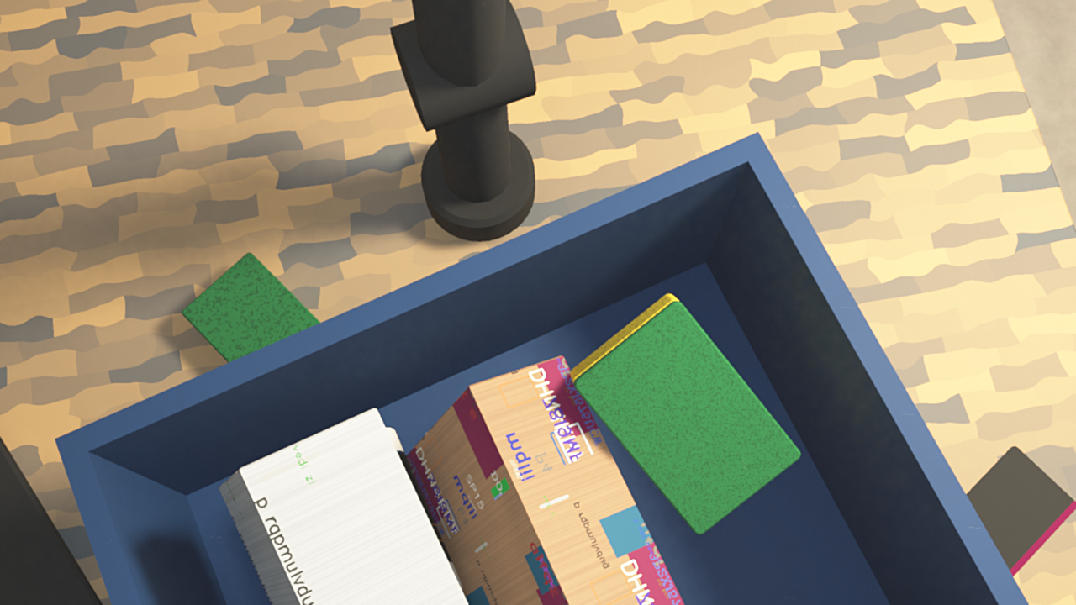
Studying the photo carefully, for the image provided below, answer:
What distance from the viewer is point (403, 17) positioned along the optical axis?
2.755ft

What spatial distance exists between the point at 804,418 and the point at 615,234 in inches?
7.36

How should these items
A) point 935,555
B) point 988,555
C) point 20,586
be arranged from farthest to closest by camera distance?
point 20,586
point 935,555
point 988,555

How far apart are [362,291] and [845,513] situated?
0.346 meters

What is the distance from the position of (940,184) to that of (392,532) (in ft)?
1.541

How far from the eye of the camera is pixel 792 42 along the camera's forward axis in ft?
2.733

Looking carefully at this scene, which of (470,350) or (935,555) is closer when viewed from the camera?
(935,555)

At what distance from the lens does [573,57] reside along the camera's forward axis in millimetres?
830

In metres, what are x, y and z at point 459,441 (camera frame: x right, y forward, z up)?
(-0.042, 0.610, -0.074)

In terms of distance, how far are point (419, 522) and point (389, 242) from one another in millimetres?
277

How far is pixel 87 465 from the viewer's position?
573 mm

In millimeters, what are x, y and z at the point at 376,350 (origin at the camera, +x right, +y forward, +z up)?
(-89, 635, -27)

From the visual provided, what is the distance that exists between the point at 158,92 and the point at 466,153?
0.274 m

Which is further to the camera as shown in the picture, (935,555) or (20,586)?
(20,586)

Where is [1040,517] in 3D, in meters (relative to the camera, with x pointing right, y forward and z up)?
(0.320, 0.732, -0.137)

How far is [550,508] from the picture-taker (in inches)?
22.57

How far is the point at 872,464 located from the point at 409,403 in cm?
29.4

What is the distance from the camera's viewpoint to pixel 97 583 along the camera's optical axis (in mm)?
722

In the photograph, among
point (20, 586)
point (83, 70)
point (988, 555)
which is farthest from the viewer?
point (83, 70)

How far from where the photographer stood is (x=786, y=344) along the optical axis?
0.692 meters

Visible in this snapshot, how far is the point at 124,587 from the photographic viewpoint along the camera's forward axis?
556 millimetres

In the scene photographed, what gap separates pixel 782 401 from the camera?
0.749 meters

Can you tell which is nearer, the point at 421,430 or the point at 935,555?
the point at 935,555
